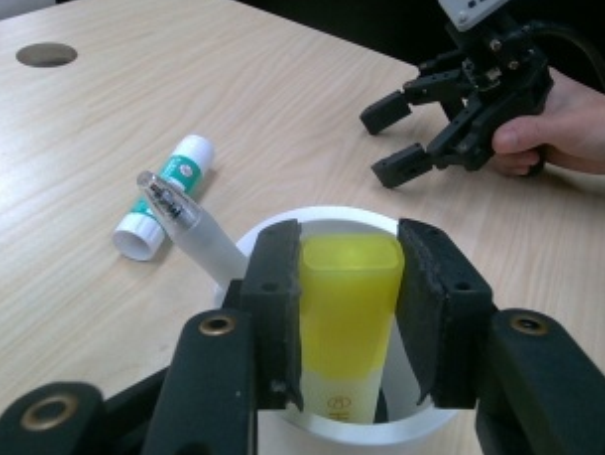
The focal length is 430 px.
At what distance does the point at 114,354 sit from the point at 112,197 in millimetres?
114

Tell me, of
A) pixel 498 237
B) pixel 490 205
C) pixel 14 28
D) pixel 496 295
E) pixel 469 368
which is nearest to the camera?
pixel 469 368

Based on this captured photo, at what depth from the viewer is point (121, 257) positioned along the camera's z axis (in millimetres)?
254

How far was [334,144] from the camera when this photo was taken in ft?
1.19

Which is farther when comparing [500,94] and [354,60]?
[354,60]

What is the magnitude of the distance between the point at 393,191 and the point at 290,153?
8.7cm

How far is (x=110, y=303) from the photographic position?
23.2 cm

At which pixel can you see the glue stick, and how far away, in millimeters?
(189, 161), 283 millimeters

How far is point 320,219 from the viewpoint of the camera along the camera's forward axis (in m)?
0.16

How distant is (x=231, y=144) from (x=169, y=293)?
0.477ft

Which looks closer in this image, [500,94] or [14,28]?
[500,94]

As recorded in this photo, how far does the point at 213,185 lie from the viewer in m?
0.31

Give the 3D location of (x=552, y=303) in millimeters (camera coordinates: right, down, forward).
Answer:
(163, 49, 277)

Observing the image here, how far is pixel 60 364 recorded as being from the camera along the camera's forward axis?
0.21m

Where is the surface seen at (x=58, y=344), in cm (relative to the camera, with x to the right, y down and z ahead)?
(-12.1, 5.8, 21.3)

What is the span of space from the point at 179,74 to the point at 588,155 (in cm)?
35.0

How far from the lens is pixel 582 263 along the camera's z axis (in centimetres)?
30.8

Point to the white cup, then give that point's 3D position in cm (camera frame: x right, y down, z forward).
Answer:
(363, 438), at (1.3, 4.5, 9.1)

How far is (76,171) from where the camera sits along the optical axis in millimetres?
297

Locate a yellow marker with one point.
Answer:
[348, 308]

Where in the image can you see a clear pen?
(189, 233)
